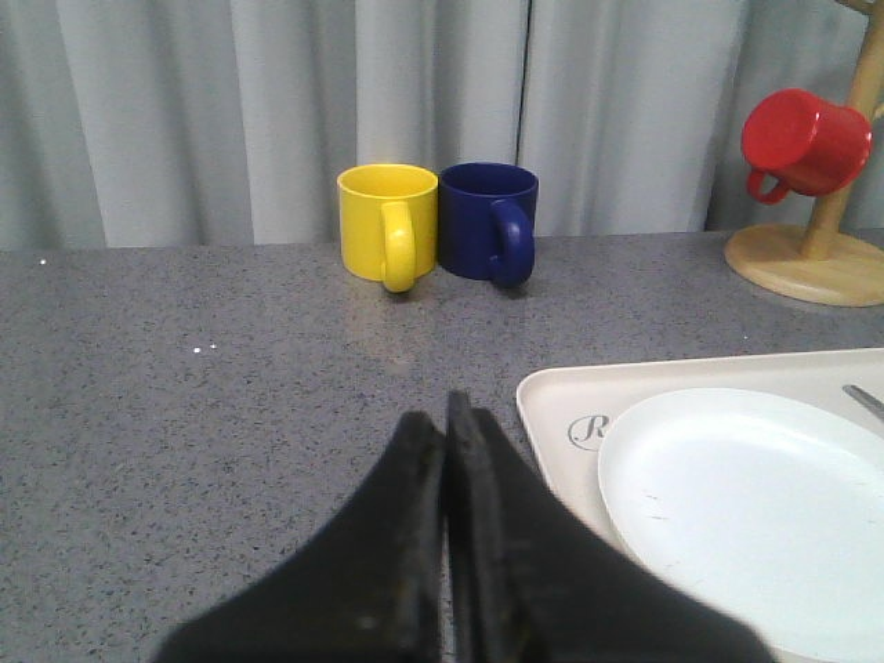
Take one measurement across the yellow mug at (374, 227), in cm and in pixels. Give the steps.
Actual size: about 8.4 cm
Edges: (340, 227), (435, 227)
Apparent size = 435 - 340 = 95 px
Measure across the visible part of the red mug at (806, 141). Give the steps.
Actual size: about 8.5 cm
Edges: (800, 90), (814, 195)
Apparent size = sqrt((814 - 800)^2 + (195 - 90)^2) = 106 px
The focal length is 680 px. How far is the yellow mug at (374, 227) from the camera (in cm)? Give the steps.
Depth = focal length * actual size / apparent size = 680 * 8.4 / 95 = 60.1 cm
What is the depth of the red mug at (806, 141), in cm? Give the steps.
Depth = focal length * actual size / apparent size = 680 * 8.5 / 106 = 54.5 cm
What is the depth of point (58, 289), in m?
0.58
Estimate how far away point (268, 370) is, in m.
0.48
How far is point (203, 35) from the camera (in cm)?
59.5
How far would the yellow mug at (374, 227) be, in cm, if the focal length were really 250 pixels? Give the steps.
Depth = focal length * actual size / apparent size = 250 * 8.4 / 95 = 22.1 cm
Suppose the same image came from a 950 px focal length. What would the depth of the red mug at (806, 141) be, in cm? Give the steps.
Depth = focal length * actual size / apparent size = 950 * 8.5 / 106 = 76.2 cm
